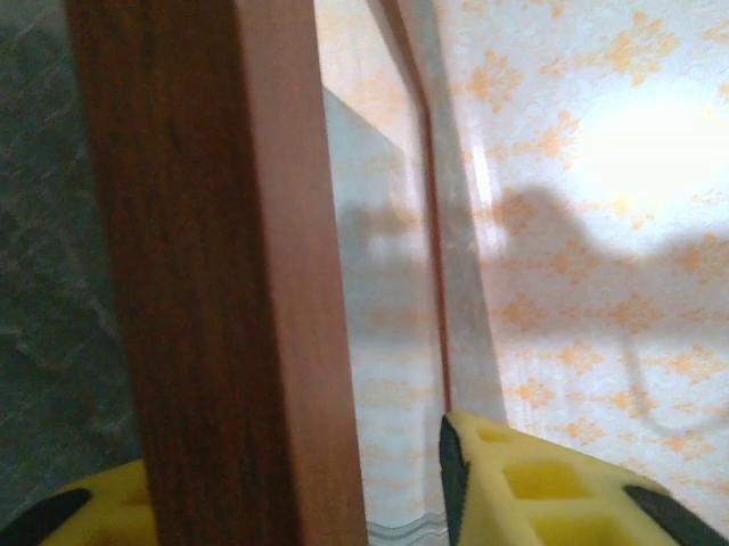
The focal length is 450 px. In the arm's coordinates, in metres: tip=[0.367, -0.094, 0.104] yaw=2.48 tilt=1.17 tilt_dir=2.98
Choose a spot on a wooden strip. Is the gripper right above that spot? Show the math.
Wooden strip: pixel (201, 90)
Going straight down, the gripper lands at: (98, 393)
Gap right in the picture ~ -0.051 m, after correcting for the viewing angle (in raw pixels, the point is right of the landing spot)
Gap up in the picture ~ 0.054 m
Picture right, in the arm's axes = (cos(yaw), sin(yaw)) = (cos(2.48), sin(2.48)) = (-0.789, 0.614)
Picture up, in the arm's axes = (-sin(yaw), cos(yaw)) = (-0.614, -0.789)
Move = gap right * picture right + gap up * picture up = -0.051 * (-0.789, 0.614) + 0.054 * (-0.614, -0.789) = (0.007, -0.074) m
Target = tip + move = (0.367, -0.094) + (0.007, -0.074) = (0.374, -0.168) m
Length of the move = sqrt(0.007**2 + (-0.074)**2) = 0.074 m
Lined up (within 0.02 m)? 0.074 >= 0.02, so no
